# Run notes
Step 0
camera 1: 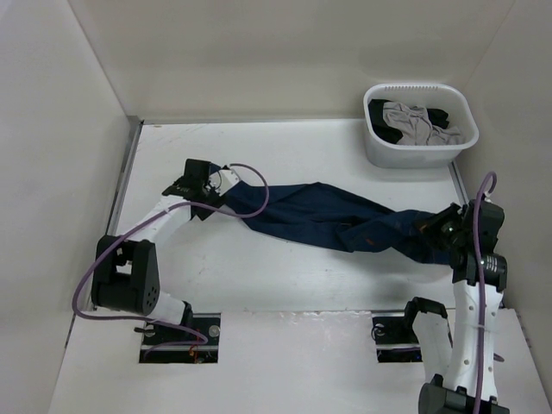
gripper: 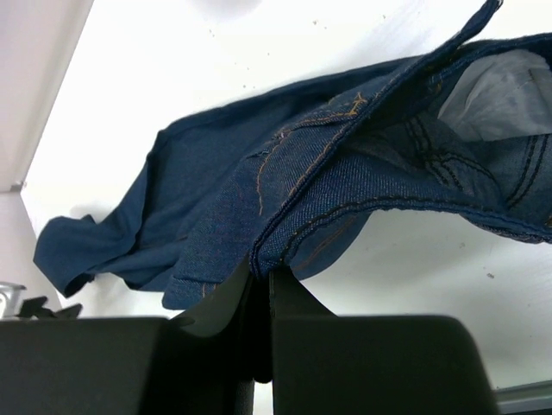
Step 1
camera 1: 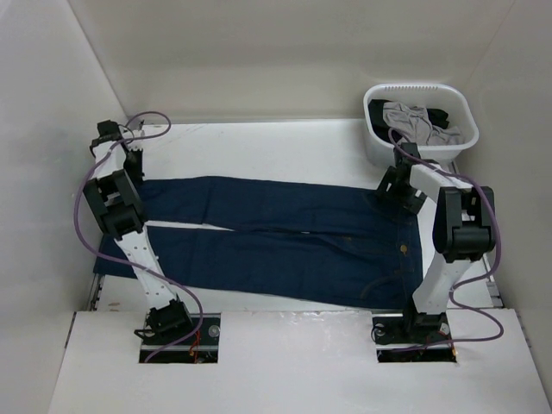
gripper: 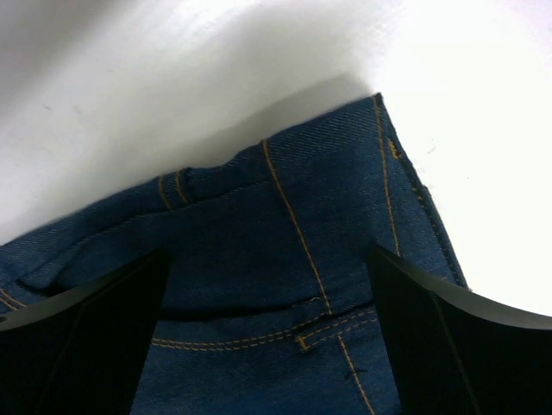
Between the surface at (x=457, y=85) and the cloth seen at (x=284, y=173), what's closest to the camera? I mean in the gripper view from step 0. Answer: The cloth seen at (x=284, y=173)
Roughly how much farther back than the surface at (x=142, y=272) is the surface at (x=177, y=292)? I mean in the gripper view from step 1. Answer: 30 millimetres
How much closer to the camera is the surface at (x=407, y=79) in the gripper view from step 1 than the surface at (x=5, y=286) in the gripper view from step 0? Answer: 332 millimetres
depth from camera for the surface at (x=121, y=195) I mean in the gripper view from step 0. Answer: 580 millimetres
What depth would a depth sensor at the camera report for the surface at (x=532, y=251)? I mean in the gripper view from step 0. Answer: 246 millimetres
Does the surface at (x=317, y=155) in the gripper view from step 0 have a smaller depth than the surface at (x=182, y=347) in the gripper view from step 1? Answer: Yes
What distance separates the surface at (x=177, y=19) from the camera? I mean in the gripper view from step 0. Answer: 438 millimetres
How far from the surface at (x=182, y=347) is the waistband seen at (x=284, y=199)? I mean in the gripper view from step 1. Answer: 91 millimetres
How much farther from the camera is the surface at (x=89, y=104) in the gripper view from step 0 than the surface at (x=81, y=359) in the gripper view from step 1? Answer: 520 millimetres
